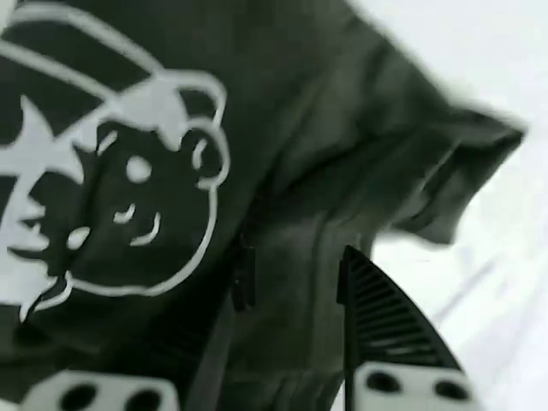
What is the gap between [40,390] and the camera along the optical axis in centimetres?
7.2

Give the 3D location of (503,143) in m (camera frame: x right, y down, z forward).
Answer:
(0.089, -0.021, 0.145)

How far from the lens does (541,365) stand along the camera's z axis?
17.1 centimetres

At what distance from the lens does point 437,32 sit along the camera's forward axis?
14.0cm

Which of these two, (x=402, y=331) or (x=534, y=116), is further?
(x=534, y=116)

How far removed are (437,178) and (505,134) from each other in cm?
2.8

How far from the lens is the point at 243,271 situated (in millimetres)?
122

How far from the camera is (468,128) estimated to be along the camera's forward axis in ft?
0.472

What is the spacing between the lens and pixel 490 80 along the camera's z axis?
0.470 feet

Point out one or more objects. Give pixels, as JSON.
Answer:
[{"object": "dark shirt", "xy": [300, 128]}]

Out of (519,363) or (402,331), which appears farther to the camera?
(519,363)

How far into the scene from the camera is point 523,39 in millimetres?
139

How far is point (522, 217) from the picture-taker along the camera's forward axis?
155 millimetres

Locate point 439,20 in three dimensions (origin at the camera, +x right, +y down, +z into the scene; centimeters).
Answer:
(6.2, -6.4, 13.9)

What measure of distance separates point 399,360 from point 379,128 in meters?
0.092

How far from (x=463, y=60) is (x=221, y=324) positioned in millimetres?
125
